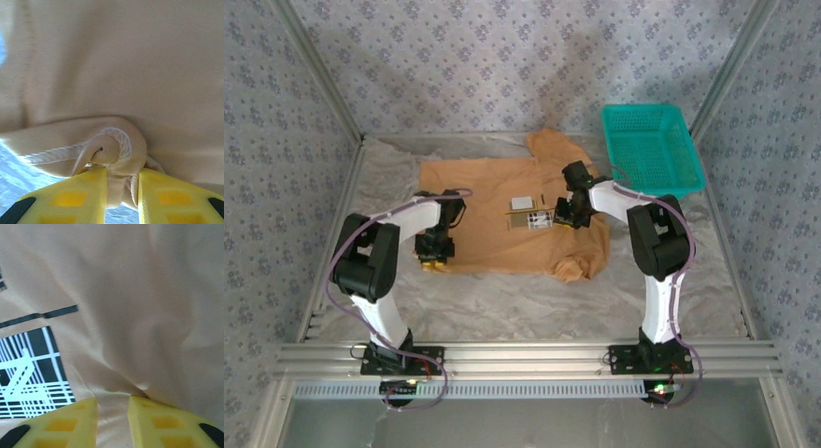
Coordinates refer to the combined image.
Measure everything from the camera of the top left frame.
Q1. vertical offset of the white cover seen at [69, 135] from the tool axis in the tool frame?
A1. Looks like 2.2 cm up.

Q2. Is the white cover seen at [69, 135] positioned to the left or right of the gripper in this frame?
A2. Going by the photo, left.

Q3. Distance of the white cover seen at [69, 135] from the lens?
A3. I'd estimate 8.8 cm.

